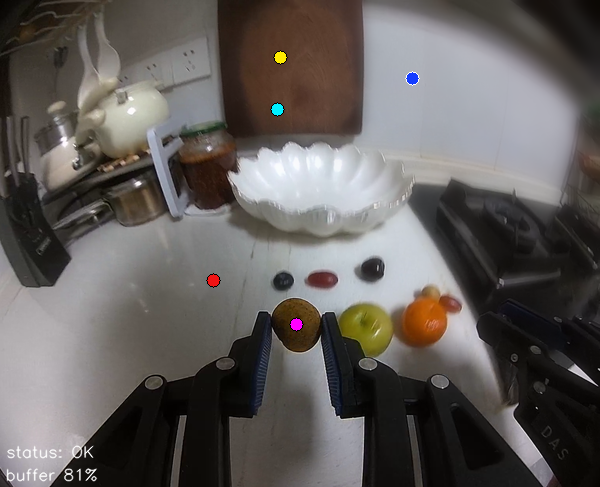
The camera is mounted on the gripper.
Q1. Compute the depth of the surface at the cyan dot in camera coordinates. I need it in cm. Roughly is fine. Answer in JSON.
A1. {"answer_cm": 41}

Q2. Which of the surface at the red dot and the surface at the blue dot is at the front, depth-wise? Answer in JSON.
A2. {"answer": "surface at the red dot"}

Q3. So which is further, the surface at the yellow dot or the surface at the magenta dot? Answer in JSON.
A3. {"answer": "surface at the yellow dot"}

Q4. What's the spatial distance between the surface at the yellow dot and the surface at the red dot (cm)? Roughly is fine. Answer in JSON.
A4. {"answer_cm": 40}

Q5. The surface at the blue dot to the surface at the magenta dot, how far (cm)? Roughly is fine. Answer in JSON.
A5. {"answer_cm": 53}

